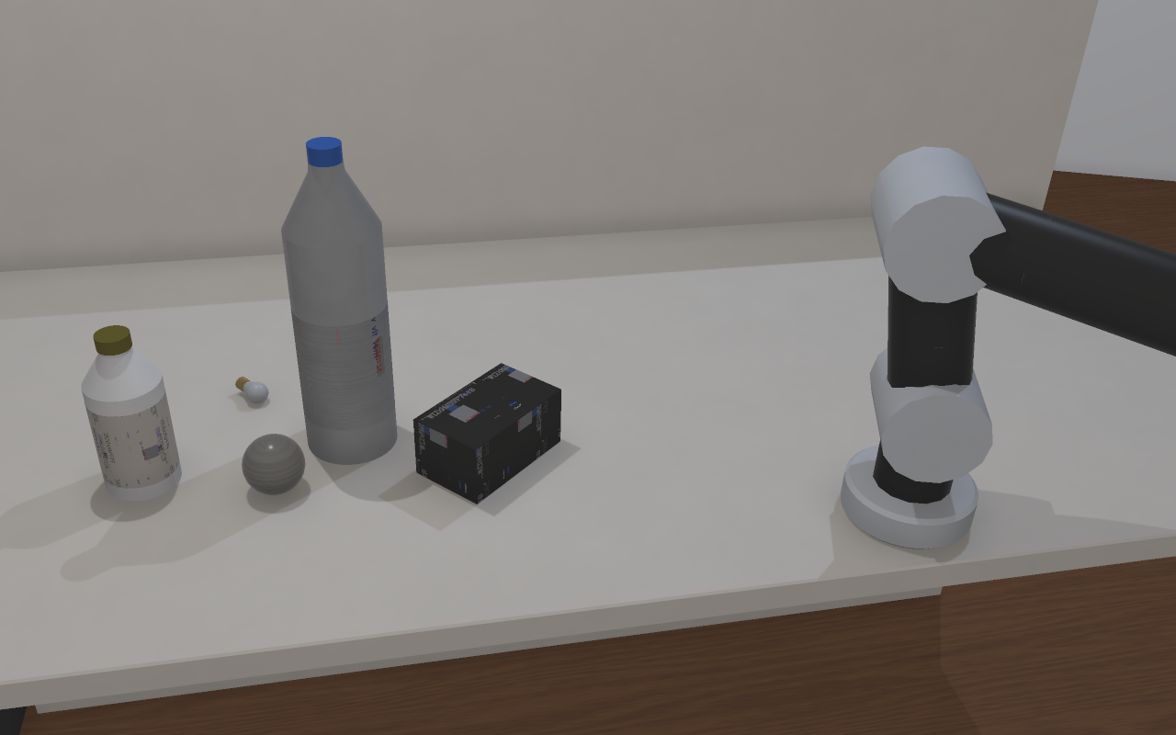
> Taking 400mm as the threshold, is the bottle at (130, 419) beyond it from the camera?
yes
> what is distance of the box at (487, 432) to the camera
Close to 1046mm.
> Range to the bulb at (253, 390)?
Close to 1171mm.
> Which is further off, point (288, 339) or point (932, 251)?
Point (288, 339) is the more distant one.
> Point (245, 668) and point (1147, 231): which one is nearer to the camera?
Point (245, 668) is nearer.
